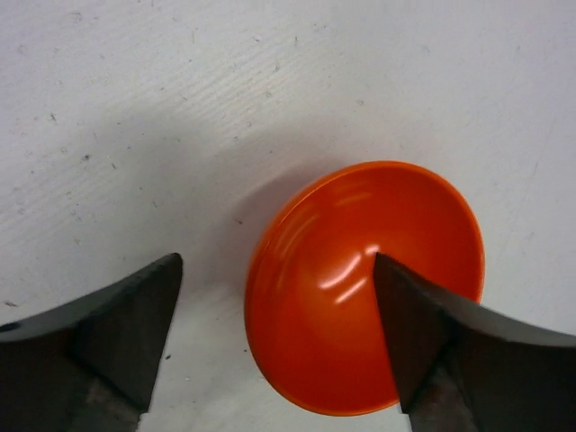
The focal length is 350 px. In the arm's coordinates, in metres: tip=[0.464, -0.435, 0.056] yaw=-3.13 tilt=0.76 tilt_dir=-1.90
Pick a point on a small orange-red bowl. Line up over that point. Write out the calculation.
Small orange-red bowl: pixel (364, 288)
Where the gripper would land: (274, 276)
Gap right in the picture ≈ 0.057 m
Gap up in the picture ≈ -0.018 m
Picture right, in the arm's axes = (cos(yaw), sin(yaw)) = (cos(-3.13), sin(-3.13)) = (-1.000, -0.012)
Picture up, in the arm's axes = (-sin(yaw), cos(yaw)) = (0.012, -1.000)
Move = gap right × picture right + gap up × picture up = 0.057 × (-1.000, -0.012) + (-0.018) × (0.012, -1.000) = (-0.057, 0.017) m
Target = tip + move = (0.464, -0.435) + (-0.057, 0.017) = (0.407, -0.418) m
Distance to move = √((-0.057)² + 0.017²) = 0.059 m
Lined up already (within 0.02 m)? 0.059 ≥ 0.02, so no
